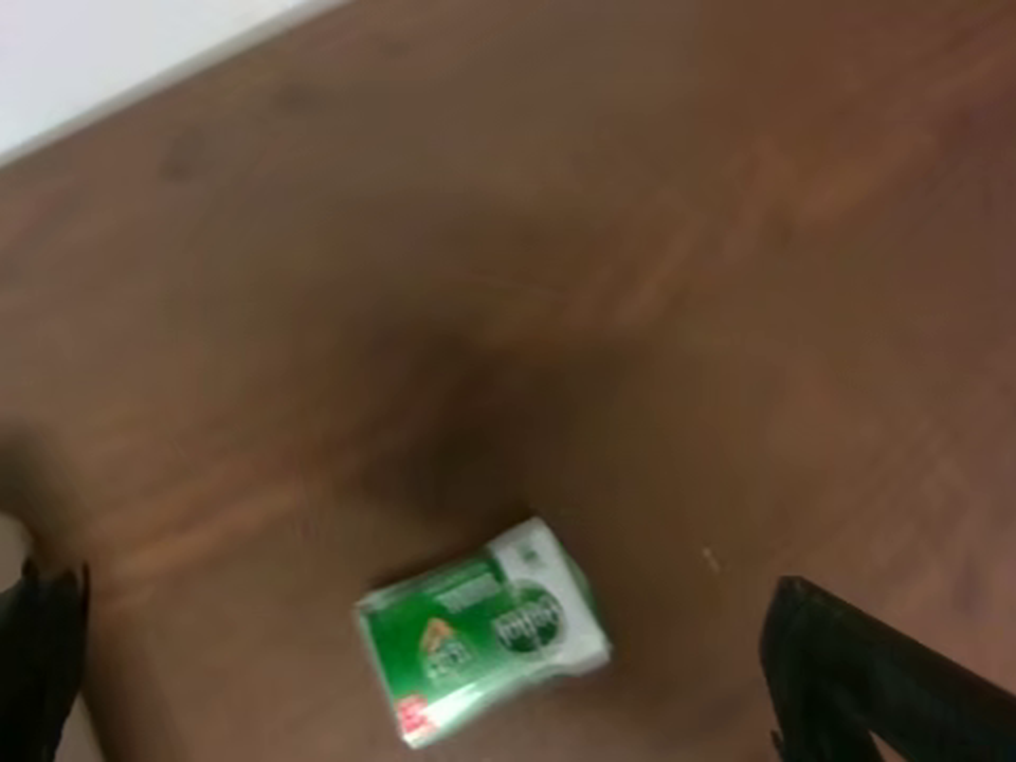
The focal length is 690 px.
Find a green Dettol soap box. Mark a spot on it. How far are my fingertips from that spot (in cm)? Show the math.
Where the fingertips would meet: pixel (419, 630), depth ≈ 9.5 cm
Green Dettol soap box: pixel (481, 627), depth ≈ 26.6 cm
Ahead = object depth - fingertip depth = 26.6 - 9.5 = 17.1 cm
Right of the fingertips ≈ 2.4 cm
Down from the fingertips ≈ 6.2 cm
Distance = sqrt(ahead^2 + right^2 + down^2) = sqrt(17.1^2 + 2.4^2 + 6.2^2) = 18.3 cm
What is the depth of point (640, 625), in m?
0.284
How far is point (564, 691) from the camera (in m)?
0.278
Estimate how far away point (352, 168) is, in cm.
42.9
